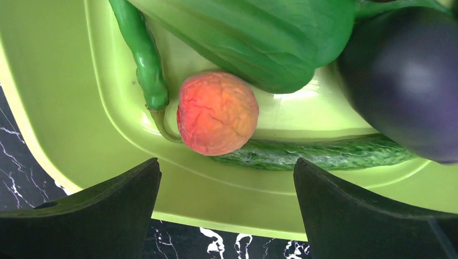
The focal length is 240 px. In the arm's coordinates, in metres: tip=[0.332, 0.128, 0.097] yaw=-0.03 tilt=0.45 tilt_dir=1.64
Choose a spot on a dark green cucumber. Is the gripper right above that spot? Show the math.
Dark green cucumber: at (324, 154)
Where the gripper would land: (227, 146)
Gap right in the image: about 0.085 m
Gap up in the image: about -0.024 m
Image right, in the arm's axes = (cos(yaw), sin(yaw)) = (cos(-0.03), sin(-0.03)) = (1.000, -0.030)
Image up, in the arm's axes = (-sin(yaw), cos(yaw)) = (0.030, 1.000)
Move = gap right * image right + gap up * image up = 0.085 * (1.000, -0.030) + (-0.024) * (0.030, 1.000) = (0.084, -0.027) m
Goal = tip + move = (0.332, 0.128) + (0.084, -0.027) = (0.416, 0.101) m
Length of the move = sqrt(0.084^2 + (-0.027)^2) = 0.088 m
Lined up (within 0.02 m)? 0.088 >= 0.02, so no
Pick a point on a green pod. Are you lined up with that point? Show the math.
Green pod: at (143, 54)
Where the gripper would land: (227, 146)
Gap right in the image: about -0.060 m
Gap up in the image: about 0.060 m
Image right, in the arm's axes = (cos(yaw), sin(yaw)) = (cos(-0.03), sin(-0.03)) = (1.000, -0.030)
Image up, in the arm's axes = (-sin(yaw), cos(yaw)) = (0.030, 1.000)
Move = gap right * image right + gap up * image up = -0.060 * (1.000, -0.030) + 0.060 * (0.030, 1.000) = (-0.058, 0.062) m
Goal = tip + move = (0.332, 0.128) + (-0.058, 0.062) = (0.274, 0.190) m
Length of the move = sqrt((-0.058)^2 + 0.062^2) = 0.085 m
Lined up (within 0.02 m)? 0.085 >= 0.02, so no
